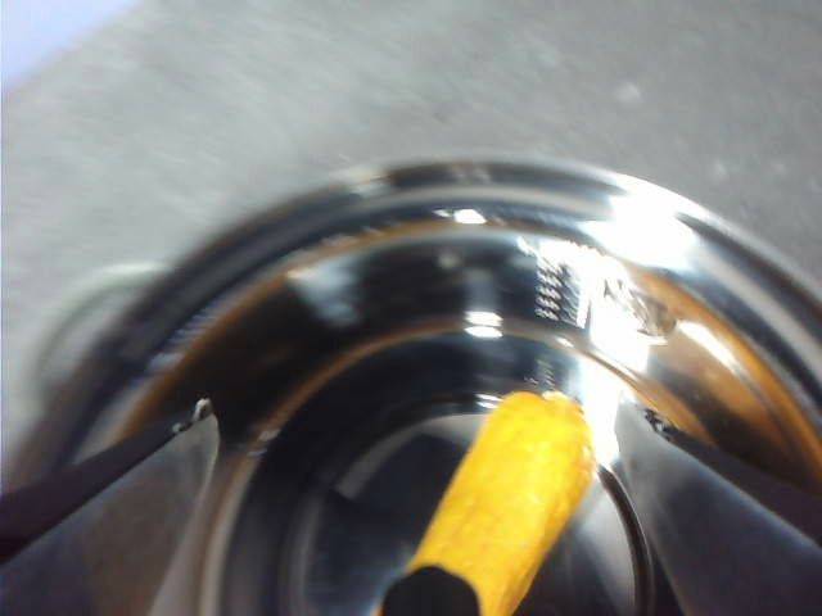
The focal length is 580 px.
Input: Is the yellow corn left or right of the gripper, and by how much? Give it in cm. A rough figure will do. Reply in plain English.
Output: The left/right displacement of the yellow corn relative to the tool tip is 3 cm right.
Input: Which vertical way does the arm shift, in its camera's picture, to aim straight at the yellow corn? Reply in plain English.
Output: In the camera picture, the vertical way to aim at the yellow corn is down.
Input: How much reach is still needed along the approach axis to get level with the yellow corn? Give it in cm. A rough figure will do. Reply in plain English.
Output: Counting only the direction the gripper points, the yellow corn is ahead of the jaw tips by 3 cm.
